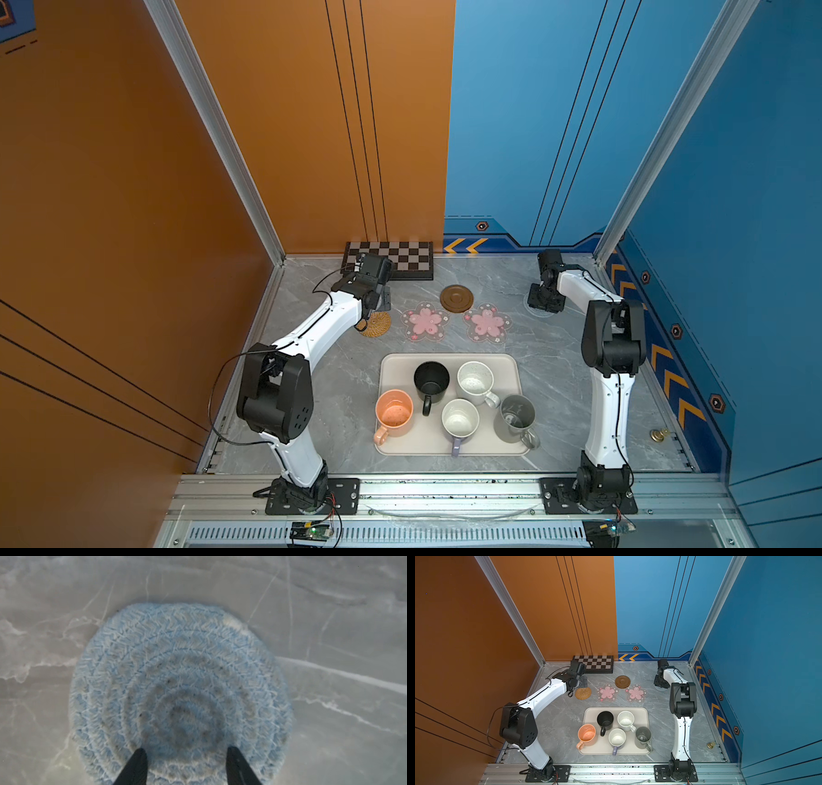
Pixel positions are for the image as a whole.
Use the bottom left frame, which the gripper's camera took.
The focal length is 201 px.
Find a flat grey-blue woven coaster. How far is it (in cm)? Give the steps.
Position in the image: (181, 671)
Edges: (90, 640), (271, 781)
Apparent size = √((271 - 90)² + (781 - 640)²) = 229 px
Real size ≈ 11.3 cm
Depth = focal length · real size / apparent size = 201 · 11.3 / 229 = 9.9 cm
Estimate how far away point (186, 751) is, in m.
0.099
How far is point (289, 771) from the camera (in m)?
0.104
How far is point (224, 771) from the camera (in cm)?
10.0
